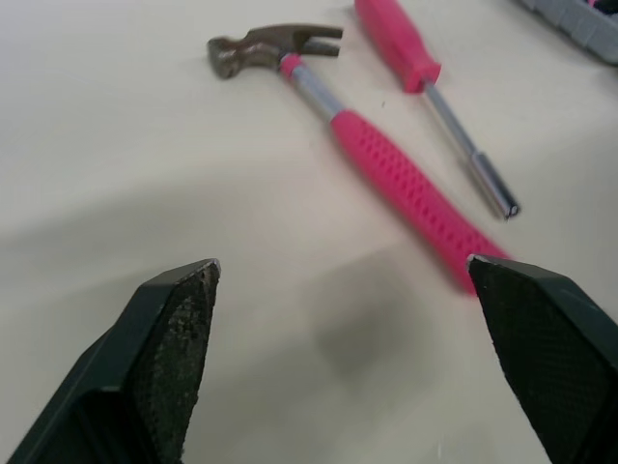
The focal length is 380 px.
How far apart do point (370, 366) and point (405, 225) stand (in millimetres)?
62

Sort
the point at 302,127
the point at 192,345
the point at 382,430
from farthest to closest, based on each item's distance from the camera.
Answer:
the point at 302,127 → the point at 382,430 → the point at 192,345

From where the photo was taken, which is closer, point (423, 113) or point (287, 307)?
point (287, 307)

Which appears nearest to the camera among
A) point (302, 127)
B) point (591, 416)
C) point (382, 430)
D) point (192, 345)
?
point (591, 416)

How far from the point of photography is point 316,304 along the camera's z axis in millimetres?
131

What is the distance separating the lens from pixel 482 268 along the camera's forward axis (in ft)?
0.308

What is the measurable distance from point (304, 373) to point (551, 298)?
75 mm

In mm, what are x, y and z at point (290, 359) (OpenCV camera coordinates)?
(-7, 39, 120)

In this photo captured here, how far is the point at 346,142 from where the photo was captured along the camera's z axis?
16.2cm

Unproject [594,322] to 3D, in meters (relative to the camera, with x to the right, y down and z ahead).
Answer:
(0.046, 0.014, 0.062)

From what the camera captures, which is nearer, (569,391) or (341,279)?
(569,391)

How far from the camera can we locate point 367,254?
0.483ft

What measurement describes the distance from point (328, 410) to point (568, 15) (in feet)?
0.910

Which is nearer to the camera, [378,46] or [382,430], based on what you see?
[382,430]

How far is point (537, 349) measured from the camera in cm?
7.3

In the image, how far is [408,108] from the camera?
0.200m

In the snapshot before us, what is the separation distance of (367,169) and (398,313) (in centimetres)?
5.9

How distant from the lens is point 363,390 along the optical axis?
0.386 ft

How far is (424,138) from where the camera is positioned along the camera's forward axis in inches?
7.36

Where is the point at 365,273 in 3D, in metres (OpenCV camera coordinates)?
(0.020, 0.014, 0.142)

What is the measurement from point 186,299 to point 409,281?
0.090 meters

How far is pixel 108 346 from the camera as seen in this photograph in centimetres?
6.0
